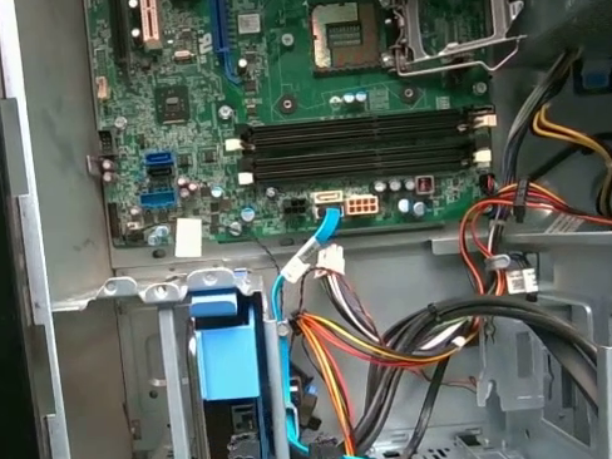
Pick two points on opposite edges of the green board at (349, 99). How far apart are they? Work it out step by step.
Actual size ~ 24.5 cm
Opposite edges: (97, 111), (486, 94)
Apparent size = sqrt((486 - 97)**2 + (111 - 94)**2) = 389 px
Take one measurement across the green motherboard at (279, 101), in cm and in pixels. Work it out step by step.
Actual size ~ 24.7 cm
Opposite edges: (96, 111), (488, 90)
Apparent size = sqrt((488 - 96)**2 + (111 - 90)**2) = 393 px
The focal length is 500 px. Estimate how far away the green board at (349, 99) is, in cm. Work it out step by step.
Depth = focal length * actual size / apparent size = 500 * 24.5 / 389 = 31.5 cm
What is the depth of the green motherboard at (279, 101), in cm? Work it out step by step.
Depth = focal length * actual size / apparent size = 500 * 24.7 / 393 = 31.4 cm
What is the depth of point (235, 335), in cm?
18.1
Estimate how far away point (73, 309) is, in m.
0.18
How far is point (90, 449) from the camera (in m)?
0.25
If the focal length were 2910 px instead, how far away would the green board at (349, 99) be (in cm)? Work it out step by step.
Depth = focal length * actual size / apparent size = 2910 * 24.5 / 389 = 183.3 cm
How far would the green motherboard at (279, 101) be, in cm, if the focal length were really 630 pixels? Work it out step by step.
Depth = focal length * actual size / apparent size = 630 * 24.7 / 393 = 39.6 cm
